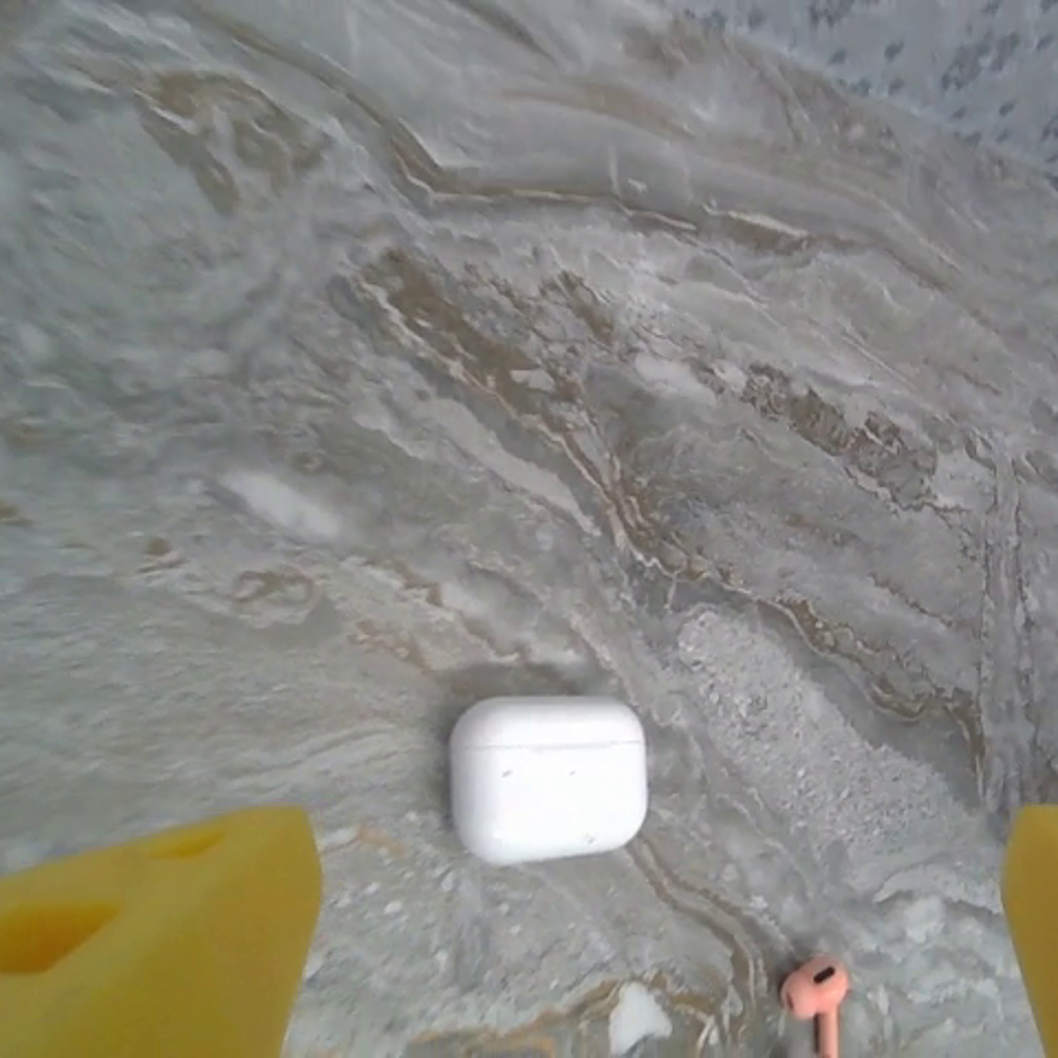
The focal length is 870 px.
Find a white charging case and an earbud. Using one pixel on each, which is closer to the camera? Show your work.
White charging case: at (545, 770), depth ≈ 23.7 cm
Earbud: at (810, 992), depth ≈ 27.5 cm
Comparison: 23.7 < 27.5
Answer: white charging case
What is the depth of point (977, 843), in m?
0.359
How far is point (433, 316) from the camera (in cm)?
28.2
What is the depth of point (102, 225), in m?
0.231
